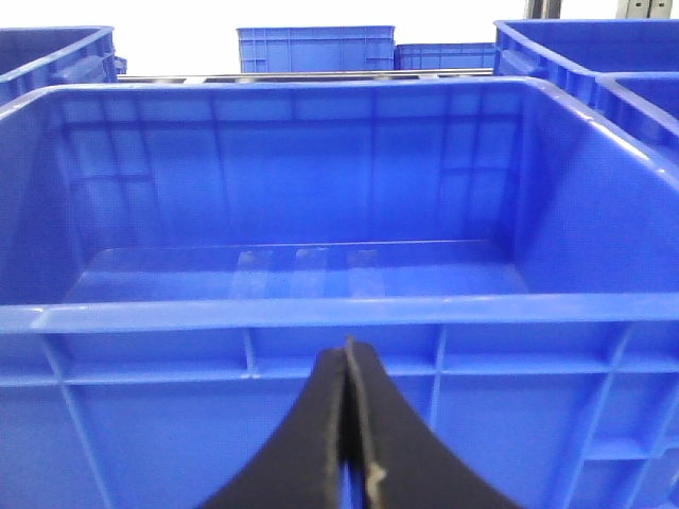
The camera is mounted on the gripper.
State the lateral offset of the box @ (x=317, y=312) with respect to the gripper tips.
10 mm left
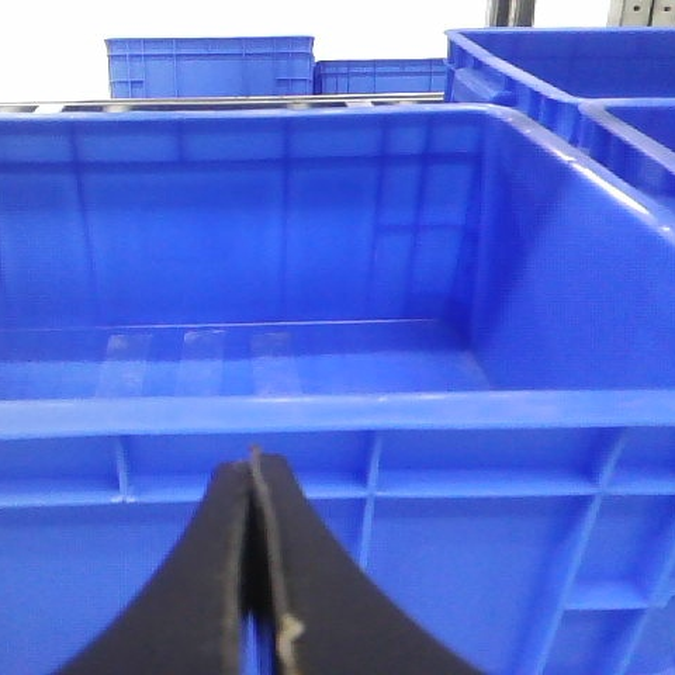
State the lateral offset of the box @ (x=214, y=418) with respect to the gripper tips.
9 mm left
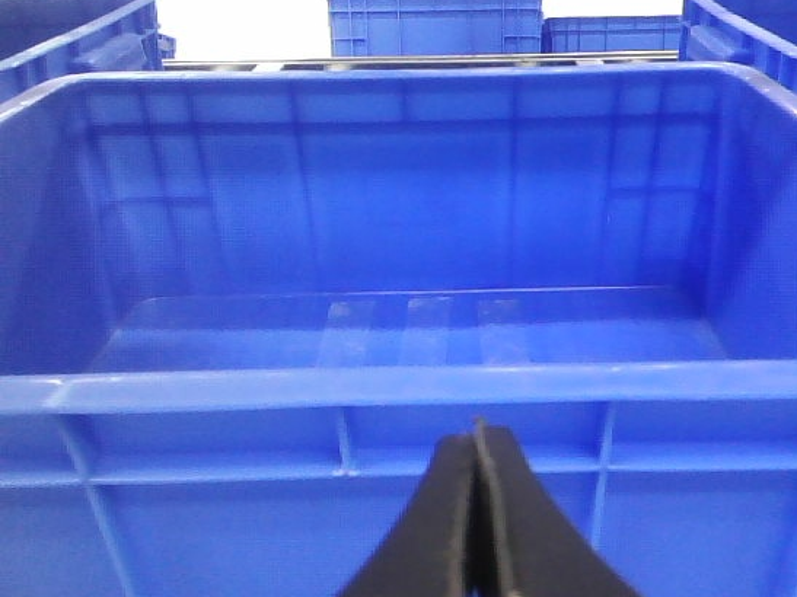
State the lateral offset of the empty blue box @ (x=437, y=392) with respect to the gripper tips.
9 mm left
